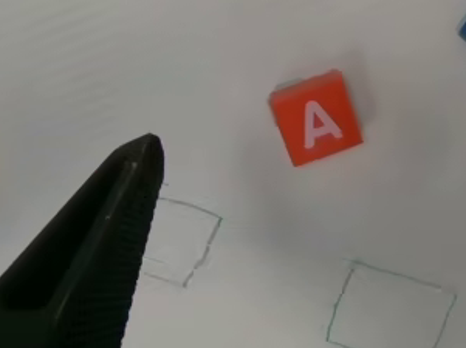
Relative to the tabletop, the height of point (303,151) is 15 mm.
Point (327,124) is 16 mm above the tabletop.
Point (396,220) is 0 mm above the tabletop.
